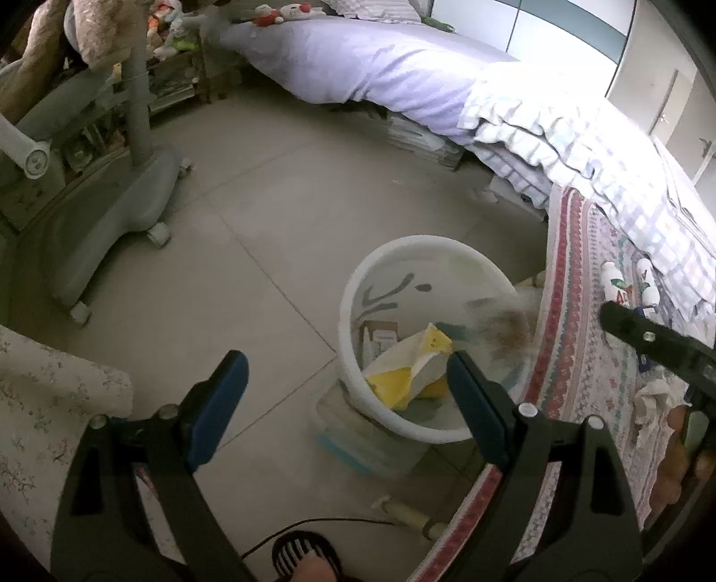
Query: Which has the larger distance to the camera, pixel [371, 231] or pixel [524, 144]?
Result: Pixel [371, 231].
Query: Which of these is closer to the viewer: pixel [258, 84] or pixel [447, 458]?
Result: Pixel [447, 458].
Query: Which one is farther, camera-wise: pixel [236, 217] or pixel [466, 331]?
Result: Pixel [236, 217].
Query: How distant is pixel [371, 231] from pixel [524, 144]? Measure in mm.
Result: Around 399 mm.
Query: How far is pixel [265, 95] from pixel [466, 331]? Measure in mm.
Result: Around 1332 mm.
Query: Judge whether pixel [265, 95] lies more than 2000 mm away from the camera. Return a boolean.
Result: False
